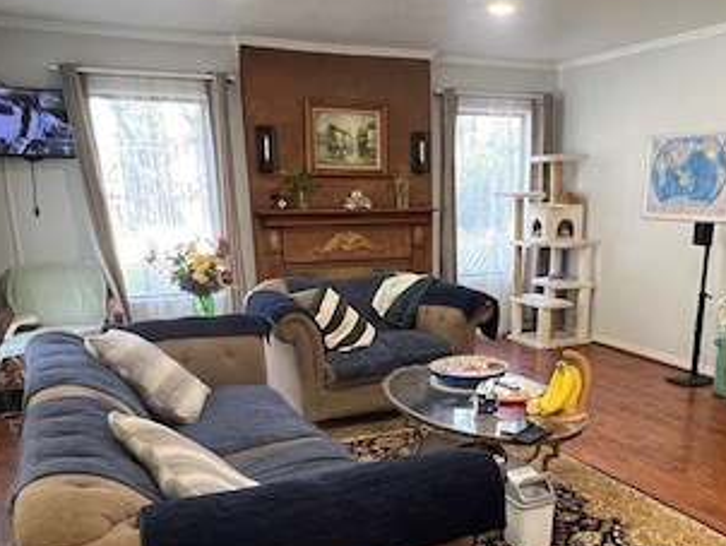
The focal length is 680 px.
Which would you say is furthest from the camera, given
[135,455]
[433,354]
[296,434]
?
[433,354]

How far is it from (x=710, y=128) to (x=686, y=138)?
217 millimetres

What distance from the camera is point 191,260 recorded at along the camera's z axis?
463 cm

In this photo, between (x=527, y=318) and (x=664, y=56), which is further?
(x=527, y=318)

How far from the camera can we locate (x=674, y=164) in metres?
5.25

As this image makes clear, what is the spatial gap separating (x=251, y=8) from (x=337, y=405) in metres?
2.59

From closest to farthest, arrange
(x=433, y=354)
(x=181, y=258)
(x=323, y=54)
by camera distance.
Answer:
(x=433, y=354), (x=181, y=258), (x=323, y=54)

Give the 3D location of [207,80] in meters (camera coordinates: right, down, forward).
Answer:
(-1.12, -1.39, 5.65)

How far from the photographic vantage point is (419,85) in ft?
20.1

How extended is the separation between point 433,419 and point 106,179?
3748 mm

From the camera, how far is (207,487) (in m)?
1.60

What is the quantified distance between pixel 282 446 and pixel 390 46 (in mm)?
4240

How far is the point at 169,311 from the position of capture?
5647 millimetres

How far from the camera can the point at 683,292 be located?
16.9 feet

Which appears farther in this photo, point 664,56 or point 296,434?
point 664,56

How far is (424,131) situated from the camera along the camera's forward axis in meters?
6.16

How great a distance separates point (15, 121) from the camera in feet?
17.0

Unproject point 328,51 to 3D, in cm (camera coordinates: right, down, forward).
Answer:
(-23, -170, 584)

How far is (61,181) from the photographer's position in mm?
5450

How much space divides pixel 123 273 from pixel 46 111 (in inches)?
46.4

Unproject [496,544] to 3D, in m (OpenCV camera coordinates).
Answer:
(0.53, 1.09, 2.54)

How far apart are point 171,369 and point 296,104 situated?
11.0 feet
